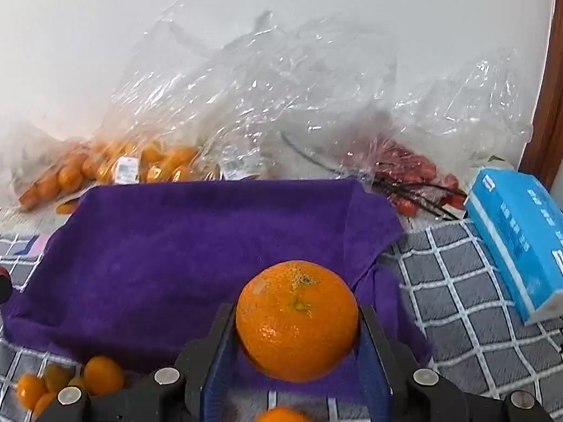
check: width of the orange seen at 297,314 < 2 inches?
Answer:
yes
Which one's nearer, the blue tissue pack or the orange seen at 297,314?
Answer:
orange
